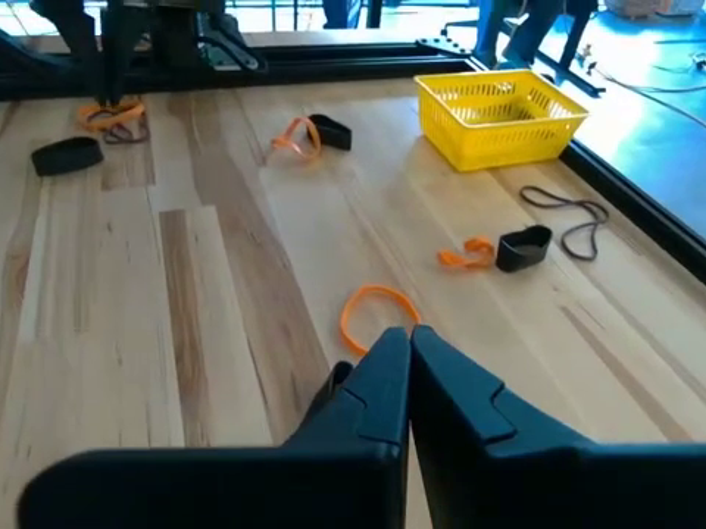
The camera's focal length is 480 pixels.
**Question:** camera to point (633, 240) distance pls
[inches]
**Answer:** 16.3 in

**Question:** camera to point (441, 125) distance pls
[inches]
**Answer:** 18.4 in

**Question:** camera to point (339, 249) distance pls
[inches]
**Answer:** 14.8 in

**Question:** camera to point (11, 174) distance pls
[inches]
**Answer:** 16.1 in

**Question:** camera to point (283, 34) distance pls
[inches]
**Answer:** 26.4 in

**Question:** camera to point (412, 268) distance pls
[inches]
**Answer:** 14.4 in

